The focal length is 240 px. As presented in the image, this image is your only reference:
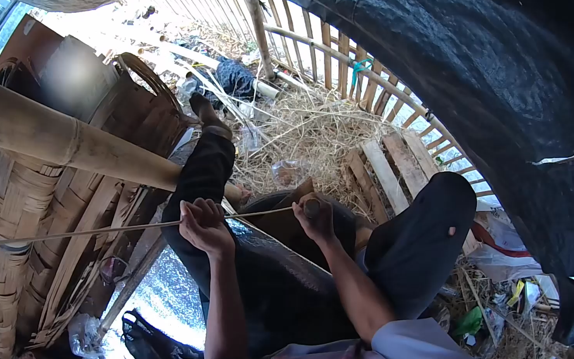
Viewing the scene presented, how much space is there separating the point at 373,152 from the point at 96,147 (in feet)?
3.004

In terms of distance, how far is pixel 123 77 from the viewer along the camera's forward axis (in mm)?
459

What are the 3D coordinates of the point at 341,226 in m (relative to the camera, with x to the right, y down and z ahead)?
(0.189, 0.160, 0.797)

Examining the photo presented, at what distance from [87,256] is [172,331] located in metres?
0.351

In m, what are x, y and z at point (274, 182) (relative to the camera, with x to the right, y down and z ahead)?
(-0.058, 0.016, 1.145)

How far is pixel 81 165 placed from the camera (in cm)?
30.3

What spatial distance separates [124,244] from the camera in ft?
2.189

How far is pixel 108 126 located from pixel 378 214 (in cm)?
94.5

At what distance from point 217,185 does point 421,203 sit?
463 mm

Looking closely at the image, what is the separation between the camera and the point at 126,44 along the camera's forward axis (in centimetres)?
175.6

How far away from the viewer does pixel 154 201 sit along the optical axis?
2.164 feet

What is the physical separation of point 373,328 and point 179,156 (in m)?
1.404

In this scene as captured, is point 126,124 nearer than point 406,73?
Yes

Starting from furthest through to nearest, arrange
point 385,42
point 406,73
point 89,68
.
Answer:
1. point 89,68
2. point 406,73
3. point 385,42

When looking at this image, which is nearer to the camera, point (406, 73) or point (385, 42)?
point (385, 42)

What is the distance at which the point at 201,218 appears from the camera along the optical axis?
344 mm

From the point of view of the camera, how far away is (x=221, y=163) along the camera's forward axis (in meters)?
0.640

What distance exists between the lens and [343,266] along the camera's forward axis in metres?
0.449

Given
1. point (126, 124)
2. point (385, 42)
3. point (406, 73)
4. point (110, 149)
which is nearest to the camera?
point (110, 149)

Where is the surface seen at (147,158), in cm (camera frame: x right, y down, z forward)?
(-30.8, -4.9, 46.4)

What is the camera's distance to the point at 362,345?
335 mm

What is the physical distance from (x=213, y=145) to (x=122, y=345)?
0.797 metres

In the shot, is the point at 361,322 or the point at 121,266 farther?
the point at 121,266
